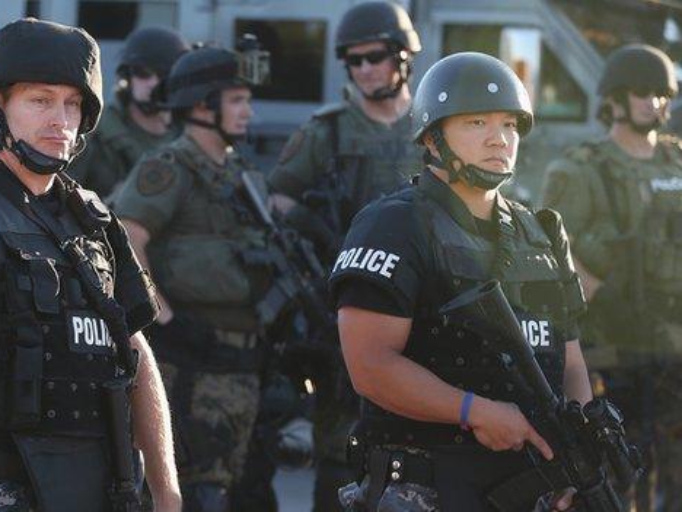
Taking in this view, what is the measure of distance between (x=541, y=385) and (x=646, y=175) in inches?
292

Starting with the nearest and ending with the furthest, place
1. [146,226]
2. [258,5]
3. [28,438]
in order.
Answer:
1. [28,438]
2. [146,226]
3. [258,5]

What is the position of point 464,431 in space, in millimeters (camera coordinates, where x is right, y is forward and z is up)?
(303, 9713, -430)

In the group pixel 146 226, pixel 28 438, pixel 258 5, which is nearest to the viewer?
pixel 28 438

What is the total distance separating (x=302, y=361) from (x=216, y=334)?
152cm

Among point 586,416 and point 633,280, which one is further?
point 633,280

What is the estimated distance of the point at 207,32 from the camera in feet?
76.7

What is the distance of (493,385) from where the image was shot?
31.6ft

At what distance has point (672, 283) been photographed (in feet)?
55.0

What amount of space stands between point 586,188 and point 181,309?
231cm

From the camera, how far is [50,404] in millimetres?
8544

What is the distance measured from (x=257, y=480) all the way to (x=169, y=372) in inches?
64.2

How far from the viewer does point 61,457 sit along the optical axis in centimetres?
859

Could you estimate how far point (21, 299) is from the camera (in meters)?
8.43

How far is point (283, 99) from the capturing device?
76.8 feet

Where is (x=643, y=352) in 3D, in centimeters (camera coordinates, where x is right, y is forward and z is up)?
(129, 1687, -41)

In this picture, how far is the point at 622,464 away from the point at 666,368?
737 cm

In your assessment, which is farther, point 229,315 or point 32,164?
point 229,315

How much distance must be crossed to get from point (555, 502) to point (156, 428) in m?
1.09

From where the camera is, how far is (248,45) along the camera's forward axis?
16.1m

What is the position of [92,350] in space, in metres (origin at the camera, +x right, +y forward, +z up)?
(-0.55, 8.68, -0.21)

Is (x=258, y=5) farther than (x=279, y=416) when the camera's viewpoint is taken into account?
Yes

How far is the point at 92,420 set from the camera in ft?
28.6
